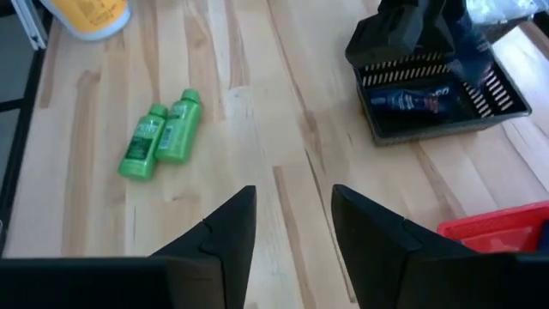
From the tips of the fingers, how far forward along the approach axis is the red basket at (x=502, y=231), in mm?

129 mm

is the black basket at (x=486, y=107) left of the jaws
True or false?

False

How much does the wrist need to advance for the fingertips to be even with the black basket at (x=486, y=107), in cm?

21.8 cm

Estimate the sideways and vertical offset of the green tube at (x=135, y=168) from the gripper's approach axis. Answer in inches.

Left: 6.5 in; down: 2.8 in

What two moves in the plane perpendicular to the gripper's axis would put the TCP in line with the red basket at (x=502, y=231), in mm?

Right: 210 mm; down: 109 mm

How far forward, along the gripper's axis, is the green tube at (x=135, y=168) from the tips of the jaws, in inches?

7.6 in

